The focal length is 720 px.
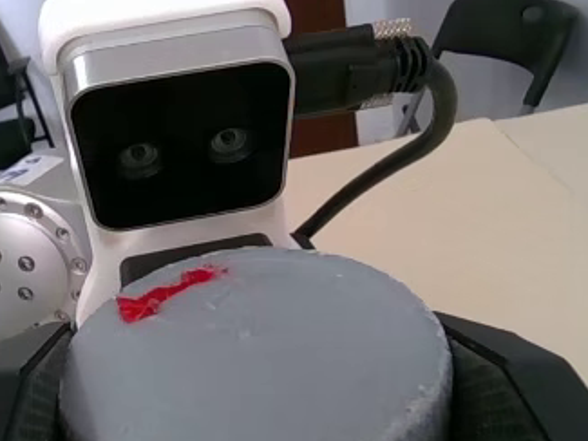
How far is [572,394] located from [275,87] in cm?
7.8

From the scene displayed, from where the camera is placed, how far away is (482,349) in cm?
8.4

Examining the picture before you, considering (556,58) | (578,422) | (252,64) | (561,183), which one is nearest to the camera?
(578,422)

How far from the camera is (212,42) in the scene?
12.6cm

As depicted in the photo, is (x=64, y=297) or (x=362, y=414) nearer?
(x=362, y=414)

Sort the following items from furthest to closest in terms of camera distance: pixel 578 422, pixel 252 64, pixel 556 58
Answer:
1. pixel 556 58
2. pixel 252 64
3. pixel 578 422

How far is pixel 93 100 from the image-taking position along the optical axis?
0.397 feet

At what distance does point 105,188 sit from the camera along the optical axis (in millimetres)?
137

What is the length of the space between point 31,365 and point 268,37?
0.246 ft

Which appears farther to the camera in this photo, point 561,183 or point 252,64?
point 561,183

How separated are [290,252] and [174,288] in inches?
0.79

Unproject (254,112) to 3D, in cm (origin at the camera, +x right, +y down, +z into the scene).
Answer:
(-0.8, -2.0, 13.4)

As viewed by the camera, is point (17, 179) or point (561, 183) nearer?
point (17, 179)

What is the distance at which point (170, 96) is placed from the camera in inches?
4.92

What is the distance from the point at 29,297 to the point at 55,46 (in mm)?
128

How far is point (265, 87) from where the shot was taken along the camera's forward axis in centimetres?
13.0

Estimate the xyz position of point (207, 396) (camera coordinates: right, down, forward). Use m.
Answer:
(-0.010, 0.020, 0.080)

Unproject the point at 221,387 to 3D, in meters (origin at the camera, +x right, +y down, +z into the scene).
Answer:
(-0.008, 0.019, 0.081)

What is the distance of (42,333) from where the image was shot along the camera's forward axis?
93mm

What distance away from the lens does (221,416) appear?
3.01 inches

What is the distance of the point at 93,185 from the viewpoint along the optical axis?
0.135 metres
